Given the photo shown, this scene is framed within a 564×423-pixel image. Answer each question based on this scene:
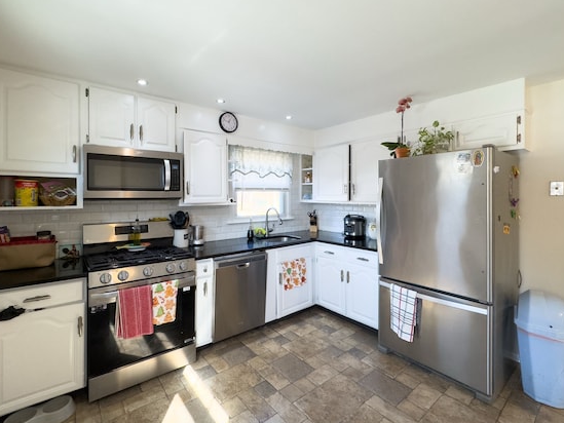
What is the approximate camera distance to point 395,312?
246 cm

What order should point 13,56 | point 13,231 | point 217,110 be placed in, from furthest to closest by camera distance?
point 217,110 > point 13,231 > point 13,56

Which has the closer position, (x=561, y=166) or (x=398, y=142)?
(x=561, y=166)

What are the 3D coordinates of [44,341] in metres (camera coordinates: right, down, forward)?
(-1.55, 0.84, 1.71)

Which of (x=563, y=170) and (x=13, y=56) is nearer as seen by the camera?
(x=13, y=56)

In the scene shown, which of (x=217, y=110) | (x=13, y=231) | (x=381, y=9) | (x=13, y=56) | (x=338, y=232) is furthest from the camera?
(x=338, y=232)

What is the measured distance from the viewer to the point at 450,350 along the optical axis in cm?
219

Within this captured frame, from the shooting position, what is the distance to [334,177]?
354 cm

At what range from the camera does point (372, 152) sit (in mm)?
3160

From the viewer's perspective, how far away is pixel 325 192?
364cm

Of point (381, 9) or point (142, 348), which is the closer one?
point (381, 9)

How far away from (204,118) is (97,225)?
1.46m

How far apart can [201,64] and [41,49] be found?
101 cm

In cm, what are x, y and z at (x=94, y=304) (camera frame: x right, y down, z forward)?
(-131, 64, 183)

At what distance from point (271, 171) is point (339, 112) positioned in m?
1.12

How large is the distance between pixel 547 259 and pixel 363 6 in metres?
2.51

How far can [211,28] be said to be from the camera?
147 centimetres

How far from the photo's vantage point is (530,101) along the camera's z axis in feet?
7.85

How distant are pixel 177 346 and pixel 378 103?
292 cm

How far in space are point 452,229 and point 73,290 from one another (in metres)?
2.74

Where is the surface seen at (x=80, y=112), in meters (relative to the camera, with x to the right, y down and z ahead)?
(-1.64, -0.81, 2.08)

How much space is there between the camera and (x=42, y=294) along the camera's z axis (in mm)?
1690

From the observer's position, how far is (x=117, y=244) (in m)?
2.46
